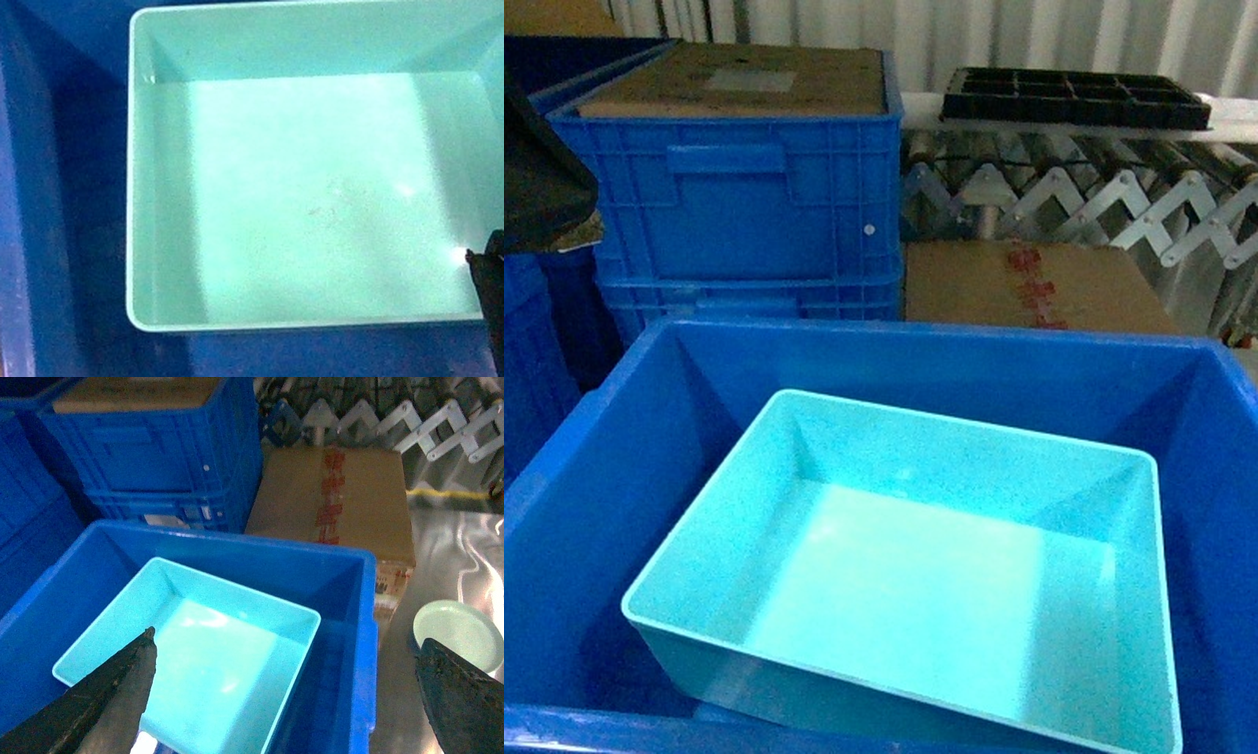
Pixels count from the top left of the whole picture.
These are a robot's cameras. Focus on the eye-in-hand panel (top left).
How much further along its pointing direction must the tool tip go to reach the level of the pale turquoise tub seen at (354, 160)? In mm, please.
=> Roughly 351 millimeters.
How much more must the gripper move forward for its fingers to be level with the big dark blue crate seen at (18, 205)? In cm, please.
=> Roughly 19.1 centimeters.
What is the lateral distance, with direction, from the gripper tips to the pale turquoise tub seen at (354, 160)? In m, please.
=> Right 0.144 meters.
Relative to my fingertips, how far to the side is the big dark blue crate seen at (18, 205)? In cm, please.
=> Left 9.3 centimeters.
